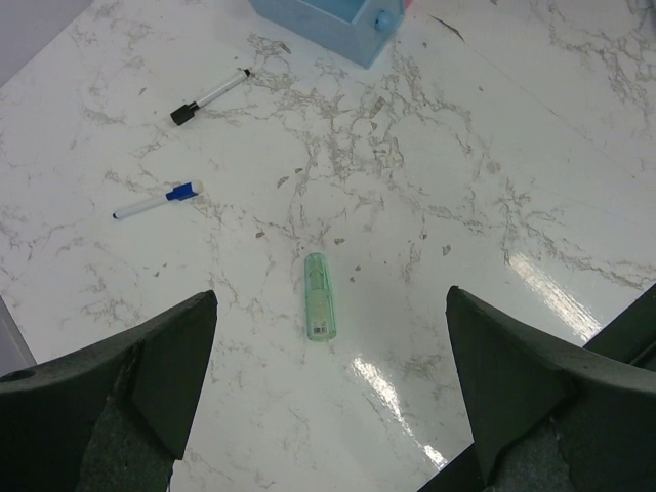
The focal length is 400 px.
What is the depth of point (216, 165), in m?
0.451
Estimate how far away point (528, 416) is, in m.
0.086
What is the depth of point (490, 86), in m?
0.404
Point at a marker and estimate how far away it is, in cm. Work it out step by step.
Pixel: (186, 112)
Endpoints: (173, 120), (248, 70)
Size in the image = sqrt((248 - 173)**2 + (120 - 70)**2) = 90 px
Physical size ~ 10.4 cm
Distance = focal length * physical size / size in the image = 400 * 10.4 / 90 = 46.2 cm
